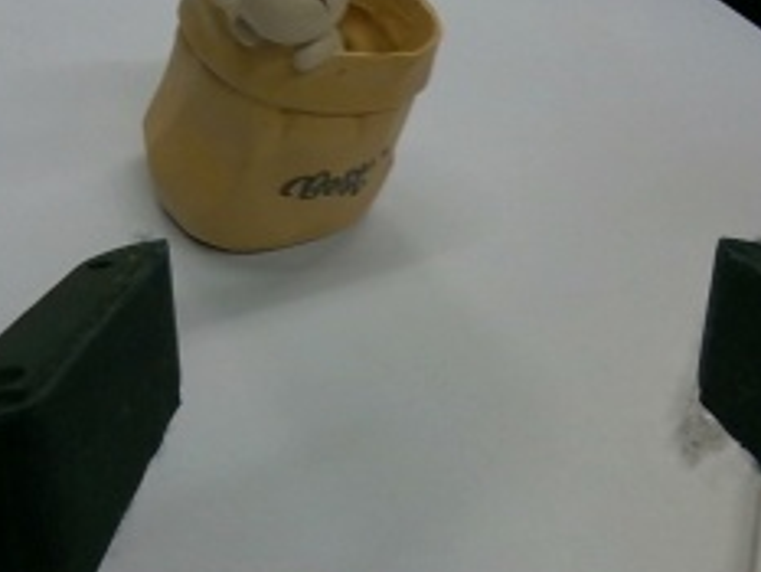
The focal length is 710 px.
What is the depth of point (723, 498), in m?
0.22
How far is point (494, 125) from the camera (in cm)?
34.8
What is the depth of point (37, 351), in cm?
6.8
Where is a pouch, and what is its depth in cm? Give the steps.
Position in the image: (289, 102)
Endpoints: (174, 50), (403, 126)
Apparent size = √((403 - 174)² + (126 - 50)²) = 241 px
True size ≈ 7.2 cm
Distance = focal length · true size / apparent size = 710 · 7.2 / 241 = 21.2 cm
